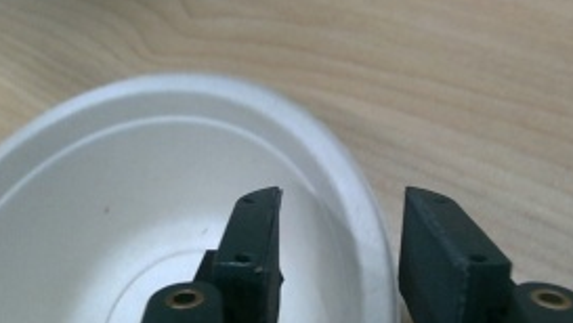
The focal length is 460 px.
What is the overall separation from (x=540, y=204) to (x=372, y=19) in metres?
0.098

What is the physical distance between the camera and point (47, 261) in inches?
5.85

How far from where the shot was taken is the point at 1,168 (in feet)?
0.460

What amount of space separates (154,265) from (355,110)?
90 millimetres

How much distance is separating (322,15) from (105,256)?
0.420 feet

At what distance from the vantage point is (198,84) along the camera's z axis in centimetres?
13.2

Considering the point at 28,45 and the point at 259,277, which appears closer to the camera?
the point at 259,277

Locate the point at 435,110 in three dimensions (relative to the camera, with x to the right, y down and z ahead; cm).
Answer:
(5.2, -1.8, 15.8)

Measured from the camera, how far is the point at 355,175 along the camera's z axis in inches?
4.09

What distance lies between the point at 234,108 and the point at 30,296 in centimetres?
9.1

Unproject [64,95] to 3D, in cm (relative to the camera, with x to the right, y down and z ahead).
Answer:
(-10.3, -3.0, 21.7)

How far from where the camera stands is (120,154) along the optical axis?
14.6cm

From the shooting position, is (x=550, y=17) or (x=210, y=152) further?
(x=550, y=17)

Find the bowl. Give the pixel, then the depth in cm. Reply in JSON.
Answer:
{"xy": [70, 259], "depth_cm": 15.3}

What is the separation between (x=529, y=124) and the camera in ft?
0.478

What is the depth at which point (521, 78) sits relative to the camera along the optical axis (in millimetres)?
155

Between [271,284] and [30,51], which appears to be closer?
[271,284]

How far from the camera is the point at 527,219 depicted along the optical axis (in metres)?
0.131
